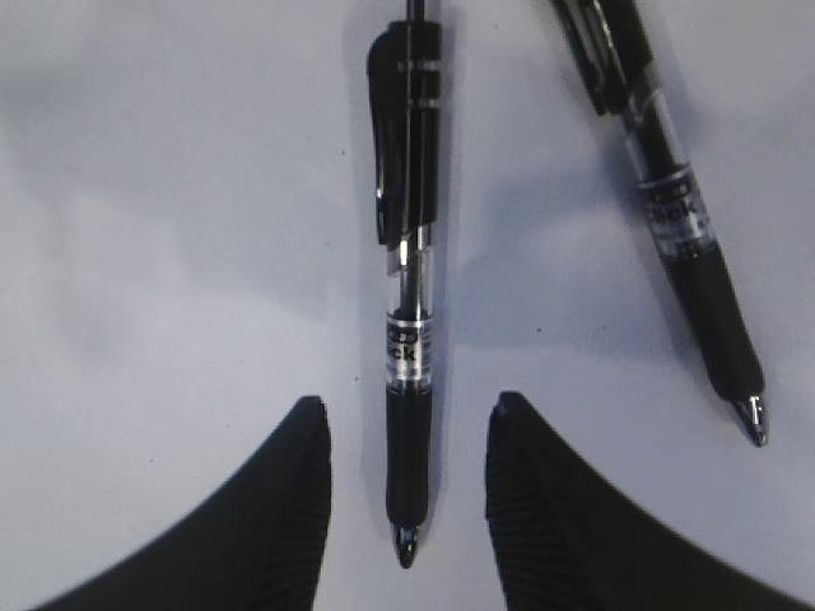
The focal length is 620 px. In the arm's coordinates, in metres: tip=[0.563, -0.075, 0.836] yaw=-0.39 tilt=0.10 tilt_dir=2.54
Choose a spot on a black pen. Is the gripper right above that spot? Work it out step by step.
Black pen: pixel (606, 37)
Going straight down, the gripper lands at: (414, 339)
Offset right in the picture ≈ 0.038 m
Offset up in the picture ≈ 0.066 m
Picture right, in the arm's axes = (cos(yaw), sin(yaw)) = (cos(-0.39), sin(-0.39)) = (0.925, -0.380)
Picture up, in the arm's axes = (-sin(yaw), cos(yaw)) = (0.380, 0.925)
Move = offset right × picture right + offset up × picture up = 0.038 × (0.925, -0.380) + 0.066 × (0.380, 0.925) = (0.060, 0.047) m
Target = tip + move = (0.563, -0.075) + (0.060, 0.047) = (0.623, -0.028) m
Length of the move = √(0.060² + 0.047²) = 0.076 m
Lined up (within 0.02 m)? 0.076 ≥ 0.02, so no
